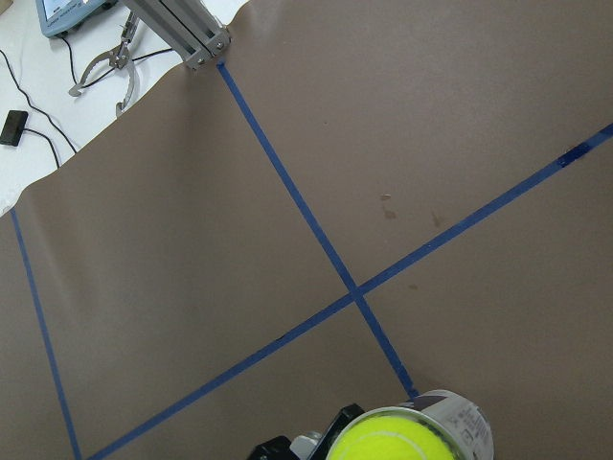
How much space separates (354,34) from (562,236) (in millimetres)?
318

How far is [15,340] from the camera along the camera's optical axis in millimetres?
621

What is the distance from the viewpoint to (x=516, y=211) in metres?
0.415

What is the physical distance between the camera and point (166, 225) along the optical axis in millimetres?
565

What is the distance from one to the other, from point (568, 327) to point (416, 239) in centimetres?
15.2

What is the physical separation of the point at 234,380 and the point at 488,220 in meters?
0.314

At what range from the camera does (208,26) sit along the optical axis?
55.2cm

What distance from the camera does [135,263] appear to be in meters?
0.571

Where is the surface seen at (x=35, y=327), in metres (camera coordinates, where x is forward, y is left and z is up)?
(0.612, 0.376, -0.137)

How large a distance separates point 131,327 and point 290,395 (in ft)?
0.748

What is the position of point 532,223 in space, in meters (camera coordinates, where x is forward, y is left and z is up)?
(0.408, -0.208, 0.004)

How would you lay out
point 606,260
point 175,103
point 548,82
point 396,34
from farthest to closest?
point 175,103
point 396,34
point 548,82
point 606,260

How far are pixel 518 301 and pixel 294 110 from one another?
32.1cm

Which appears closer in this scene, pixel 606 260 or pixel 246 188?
pixel 606 260

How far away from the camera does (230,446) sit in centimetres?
47.0

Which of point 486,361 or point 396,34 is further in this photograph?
point 396,34

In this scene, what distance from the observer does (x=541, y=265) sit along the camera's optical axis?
1.303 ft

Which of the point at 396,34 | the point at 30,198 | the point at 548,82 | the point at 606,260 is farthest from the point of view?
the point at 30,198

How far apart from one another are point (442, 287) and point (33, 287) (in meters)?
0.562

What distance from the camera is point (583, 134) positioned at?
40.7 centimetres

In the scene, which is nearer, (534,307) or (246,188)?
(534,307)

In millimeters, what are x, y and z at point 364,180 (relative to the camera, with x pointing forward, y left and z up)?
(478, -63, 52)

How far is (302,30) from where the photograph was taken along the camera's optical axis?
55.1 centimetres
